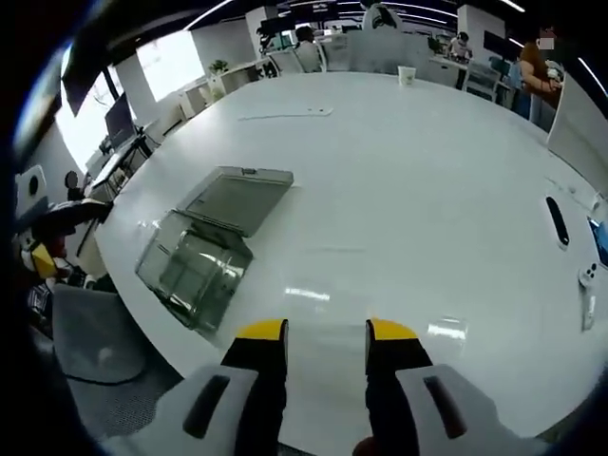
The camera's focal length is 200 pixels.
How far off is the flat panel at column 238, row 198 from whoever took this picture, in centimetres? No need to be exact. Use a full sentence. -> The flat panel at column 238, row 198 has a depth from the camera of 28 centimetres.
More than 27 centimetres between the camera and the paper cup at column 406, row 74? -> yep
how far away is the flat panel at column 238, row 198 from point column 340, row 87
(Unit: centimetres) No need to be exact. Use a full sentence. -> The distance from point column 340, row 87 to the flat panel at column 238, row 198 is 60 centimetres.
Please compute the straight-line distance between the paper cup at column 406, row 74 and point column 248, row 98. (Unit: centimetres) No need to be exact. Use a full sentence. -> A string stretched from the paper cup at column 406, row 74 to point column 248, row 98 would measure 66 centimetres.
Say the depth of point column 248, row 98. (Unit: centimetres) No need to be exact. Use a full sentence. -> Point column 248, row 98 appears at a camera distance of 69 centimetres.
Determine whether point column 436, row 247 or point column 322, row 132 is closer to the camera. Use a full sentence. -> Of point column 436, row 247 and point column 322, row 132, the lower depth value goes to point column 436, row 247.
